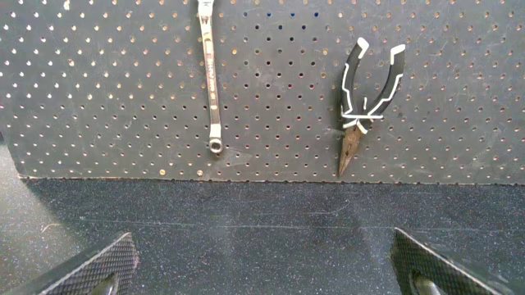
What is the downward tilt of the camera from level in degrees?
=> about 30 degrees
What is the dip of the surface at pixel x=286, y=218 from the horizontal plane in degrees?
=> about 0 degrees
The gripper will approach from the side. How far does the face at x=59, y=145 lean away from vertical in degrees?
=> about 8 degrees
